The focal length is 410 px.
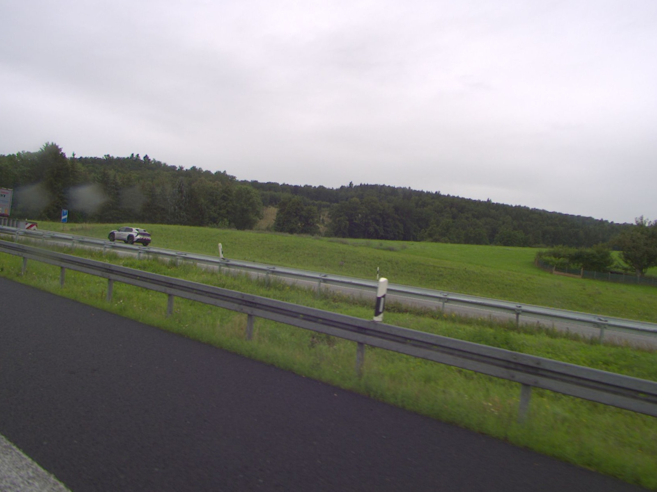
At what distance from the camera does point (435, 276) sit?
32710 millimetres

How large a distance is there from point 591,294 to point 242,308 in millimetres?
29658

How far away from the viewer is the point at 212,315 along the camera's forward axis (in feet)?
27.6

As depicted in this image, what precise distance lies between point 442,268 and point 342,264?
853 centimetres

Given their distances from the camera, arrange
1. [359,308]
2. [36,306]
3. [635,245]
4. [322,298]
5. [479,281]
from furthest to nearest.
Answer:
[635,245] → [479,281] → [322,298] → [359,308] → [36,306]

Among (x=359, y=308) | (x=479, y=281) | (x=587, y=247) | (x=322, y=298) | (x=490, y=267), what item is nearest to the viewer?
(x=359, y=308)

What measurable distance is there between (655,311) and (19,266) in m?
32.5

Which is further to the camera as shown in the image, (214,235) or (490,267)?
(214,235)

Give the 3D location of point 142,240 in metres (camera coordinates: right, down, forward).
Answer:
(-17.60, -0.52, 38.36)

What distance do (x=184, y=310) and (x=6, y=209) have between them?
49.2 meters

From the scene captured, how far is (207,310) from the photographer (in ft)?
30.5

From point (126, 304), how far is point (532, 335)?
9.17 meters

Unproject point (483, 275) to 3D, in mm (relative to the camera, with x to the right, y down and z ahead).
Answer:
(12298, 2274, 32190)

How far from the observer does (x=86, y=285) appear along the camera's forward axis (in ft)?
33.6

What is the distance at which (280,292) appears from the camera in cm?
1212

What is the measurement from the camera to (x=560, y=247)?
46400 millimetres

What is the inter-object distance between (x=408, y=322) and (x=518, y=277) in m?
26.5

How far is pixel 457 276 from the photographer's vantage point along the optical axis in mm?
32235

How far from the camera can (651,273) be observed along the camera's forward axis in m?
47.9

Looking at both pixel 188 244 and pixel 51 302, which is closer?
pixel 51 302

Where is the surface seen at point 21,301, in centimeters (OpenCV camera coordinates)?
(-556, 97, 732)

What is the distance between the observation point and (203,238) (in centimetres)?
4546

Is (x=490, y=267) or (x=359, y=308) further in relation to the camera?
(x=490, y=267)
